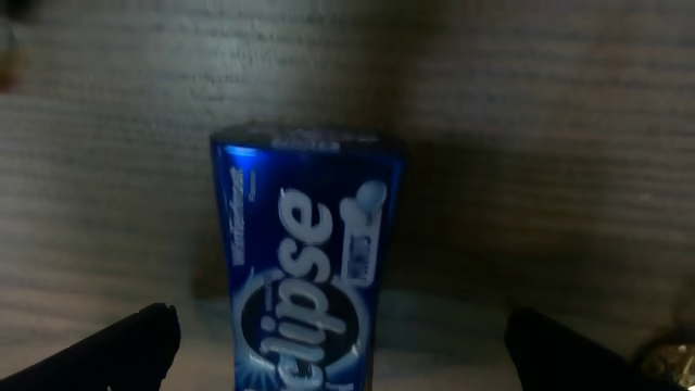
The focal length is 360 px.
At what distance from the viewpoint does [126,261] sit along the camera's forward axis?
3.98 inches

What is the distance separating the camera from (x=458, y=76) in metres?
0.08

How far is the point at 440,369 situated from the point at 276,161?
84mm

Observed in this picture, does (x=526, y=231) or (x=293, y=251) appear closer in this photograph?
(x=293, y=251)

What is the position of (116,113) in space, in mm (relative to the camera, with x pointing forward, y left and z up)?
(87, 57, 21)

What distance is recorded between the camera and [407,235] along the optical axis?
0.09 metres

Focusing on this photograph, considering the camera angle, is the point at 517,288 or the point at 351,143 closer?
the point at 351,143

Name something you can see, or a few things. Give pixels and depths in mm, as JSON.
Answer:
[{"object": "flat blue rectangular candy pack", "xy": [306, 250], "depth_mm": 71}]

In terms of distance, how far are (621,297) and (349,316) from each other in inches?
3.07

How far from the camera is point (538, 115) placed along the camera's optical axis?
8.2cm

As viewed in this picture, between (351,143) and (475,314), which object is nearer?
(351,143)

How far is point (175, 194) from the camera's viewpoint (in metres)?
0.09

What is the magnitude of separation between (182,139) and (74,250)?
4.9cm

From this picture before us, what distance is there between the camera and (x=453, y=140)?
0.09 m

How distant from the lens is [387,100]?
0.273ft

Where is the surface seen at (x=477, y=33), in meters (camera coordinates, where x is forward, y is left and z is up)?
(0.077, -0.028, 0.036)

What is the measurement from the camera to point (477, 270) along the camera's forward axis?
9.7 cm

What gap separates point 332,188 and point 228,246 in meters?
0.03
